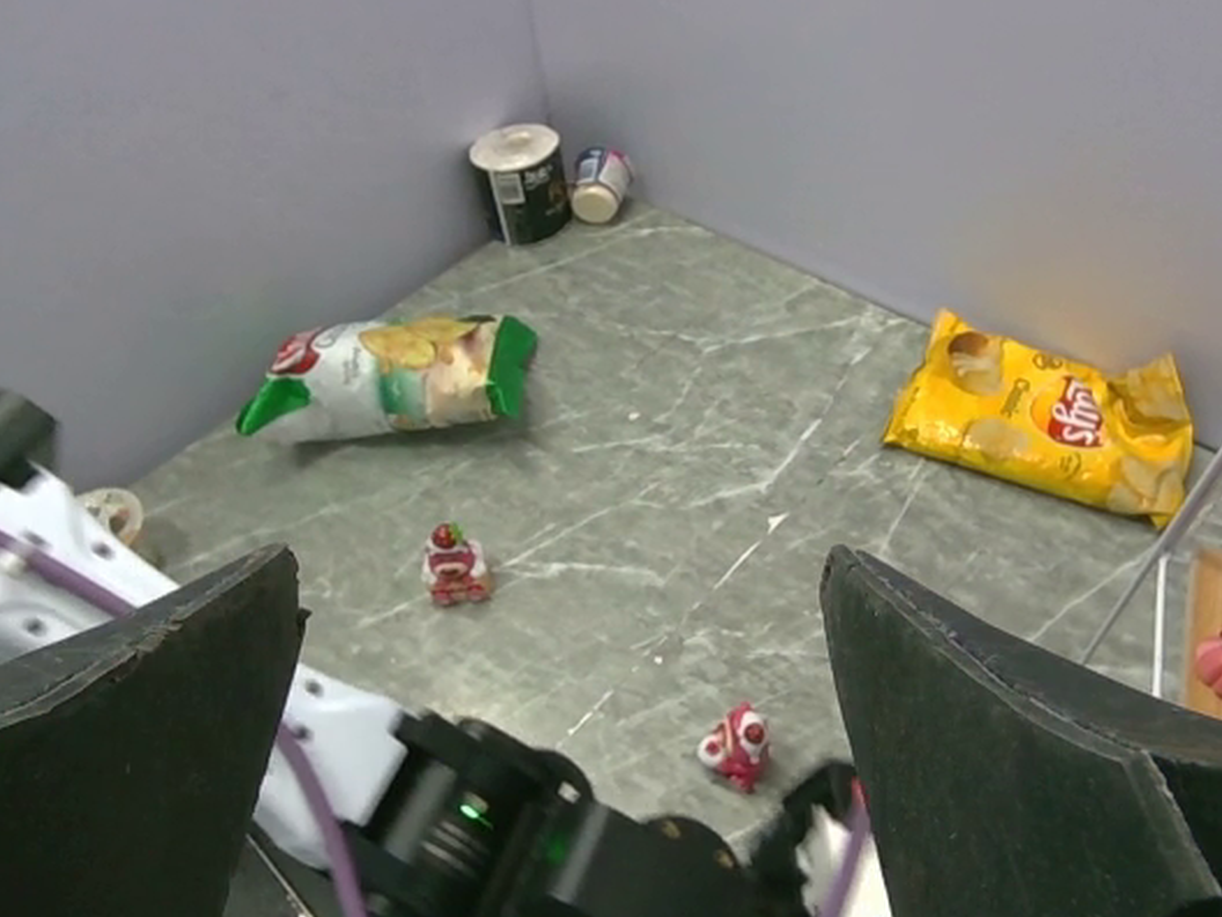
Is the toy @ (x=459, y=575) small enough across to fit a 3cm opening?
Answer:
No
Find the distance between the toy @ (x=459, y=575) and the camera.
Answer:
Around 28.5in
